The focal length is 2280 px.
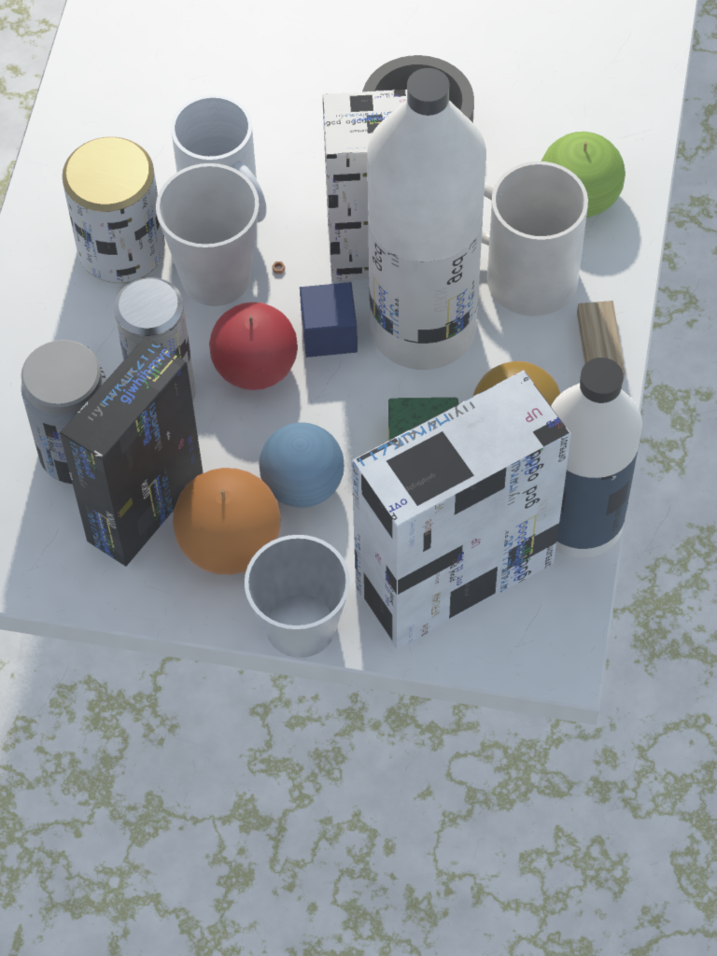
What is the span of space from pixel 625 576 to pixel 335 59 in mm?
757

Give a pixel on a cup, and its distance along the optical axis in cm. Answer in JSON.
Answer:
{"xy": [210, 218], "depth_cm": 189.0}

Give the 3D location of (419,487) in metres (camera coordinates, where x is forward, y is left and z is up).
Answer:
(1.581, -0.042, -0.007)

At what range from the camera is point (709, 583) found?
251.1 cm

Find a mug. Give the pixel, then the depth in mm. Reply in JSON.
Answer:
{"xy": [530, 260], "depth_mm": 1819}

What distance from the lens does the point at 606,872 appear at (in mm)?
2352

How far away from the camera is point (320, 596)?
1755 millimetres

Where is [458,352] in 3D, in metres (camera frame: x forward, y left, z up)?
(1.861, -0.082, 0.102)

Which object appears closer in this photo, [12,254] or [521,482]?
[521,482]

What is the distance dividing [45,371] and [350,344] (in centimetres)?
26.9

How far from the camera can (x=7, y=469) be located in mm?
1824

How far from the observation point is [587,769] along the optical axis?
240.7 centimetres

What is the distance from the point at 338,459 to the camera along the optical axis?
5.802 feet

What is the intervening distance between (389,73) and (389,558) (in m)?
0.521

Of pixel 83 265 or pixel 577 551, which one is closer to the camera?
pixel 577 551

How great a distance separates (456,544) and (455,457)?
0.082 metres

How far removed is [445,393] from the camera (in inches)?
72.97

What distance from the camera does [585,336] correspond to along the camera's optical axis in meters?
1.860

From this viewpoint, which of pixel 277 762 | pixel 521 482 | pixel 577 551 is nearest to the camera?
pixel 521 482
